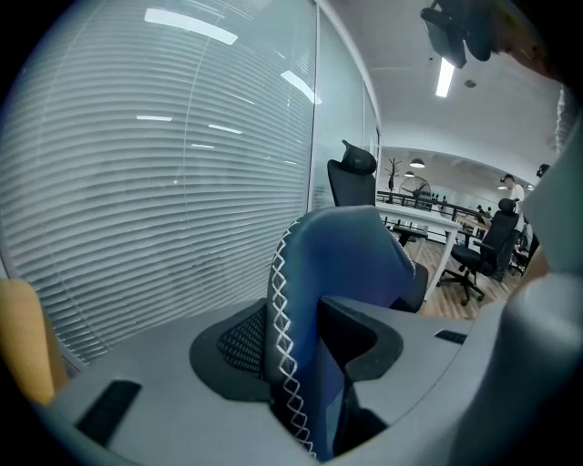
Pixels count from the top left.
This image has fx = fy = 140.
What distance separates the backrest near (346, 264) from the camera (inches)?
4.7 inches from the camera.
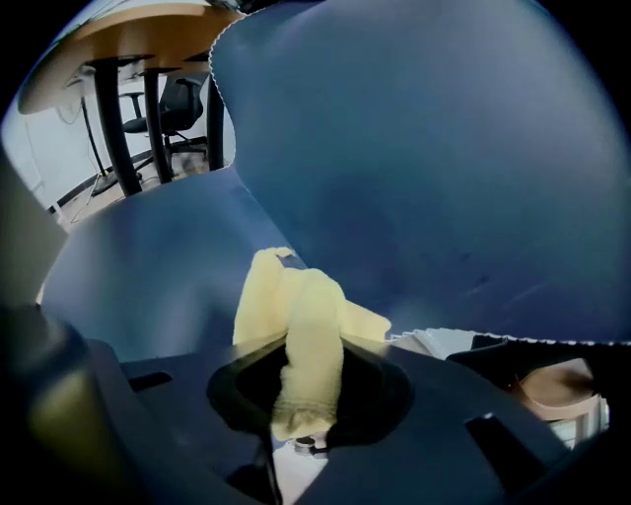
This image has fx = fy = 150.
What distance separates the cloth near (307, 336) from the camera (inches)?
3.5 inches from the camera.
